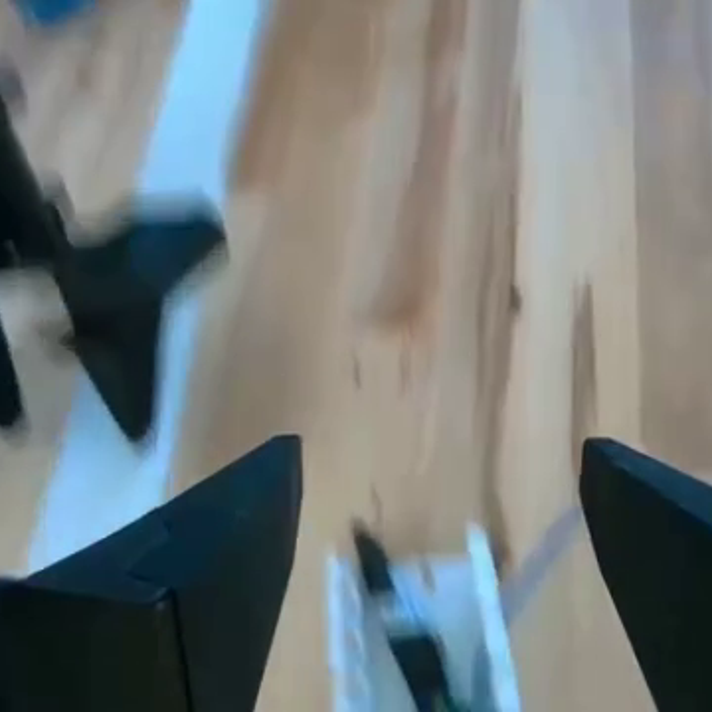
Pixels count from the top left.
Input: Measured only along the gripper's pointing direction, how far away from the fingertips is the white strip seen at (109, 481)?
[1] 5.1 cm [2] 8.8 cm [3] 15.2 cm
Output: 3
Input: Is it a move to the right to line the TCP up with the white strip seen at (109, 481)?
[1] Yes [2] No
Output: 2
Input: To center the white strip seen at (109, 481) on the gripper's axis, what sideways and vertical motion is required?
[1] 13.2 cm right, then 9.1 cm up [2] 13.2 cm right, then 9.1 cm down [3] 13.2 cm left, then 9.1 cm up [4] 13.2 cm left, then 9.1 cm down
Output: 4
